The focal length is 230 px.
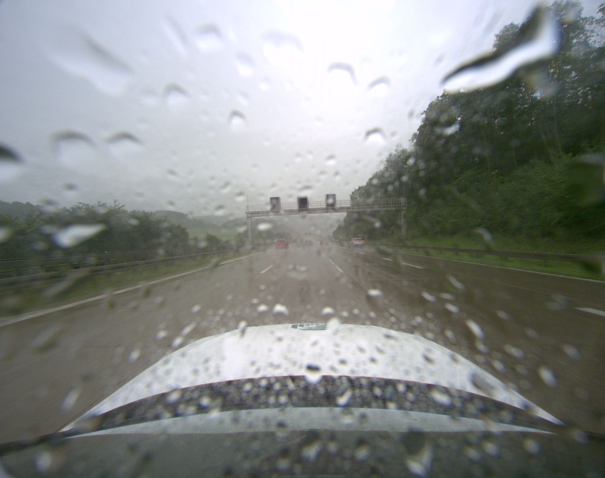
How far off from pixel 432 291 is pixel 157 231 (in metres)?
53.3

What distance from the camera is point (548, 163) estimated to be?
13.2 meters

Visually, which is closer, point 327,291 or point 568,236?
point 327,291

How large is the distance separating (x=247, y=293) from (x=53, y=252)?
35968 mm

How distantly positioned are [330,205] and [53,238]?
35847 millimetres

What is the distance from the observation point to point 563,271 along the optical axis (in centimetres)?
890

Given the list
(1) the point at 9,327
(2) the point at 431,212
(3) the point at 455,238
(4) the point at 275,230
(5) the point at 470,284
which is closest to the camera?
(1) the point at 9,327

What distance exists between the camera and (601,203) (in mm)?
11170

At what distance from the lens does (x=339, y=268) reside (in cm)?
1175

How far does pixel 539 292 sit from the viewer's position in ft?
19.8

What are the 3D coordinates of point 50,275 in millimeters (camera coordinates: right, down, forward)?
(-8922, 1305, 7879)

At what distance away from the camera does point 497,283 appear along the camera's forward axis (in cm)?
728

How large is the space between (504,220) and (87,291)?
23.5m

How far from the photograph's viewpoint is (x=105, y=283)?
26.2 ft

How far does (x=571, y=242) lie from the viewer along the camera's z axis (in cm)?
1256

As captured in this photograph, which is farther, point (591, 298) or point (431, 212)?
point (431, 212)

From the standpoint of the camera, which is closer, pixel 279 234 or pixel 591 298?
pixel 591 298

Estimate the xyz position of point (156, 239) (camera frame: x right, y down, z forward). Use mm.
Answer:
(-31937, 404, 48051)

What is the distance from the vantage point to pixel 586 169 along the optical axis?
411 inches

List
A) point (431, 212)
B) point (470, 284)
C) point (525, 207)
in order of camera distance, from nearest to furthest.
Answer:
point (470, 284) < point (525, 207) < point (431, 212)

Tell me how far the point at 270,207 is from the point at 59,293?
28049mm

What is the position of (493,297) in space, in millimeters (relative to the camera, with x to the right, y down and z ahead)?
(4607, 1455, 5585)

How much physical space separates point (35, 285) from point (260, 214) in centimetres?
2820
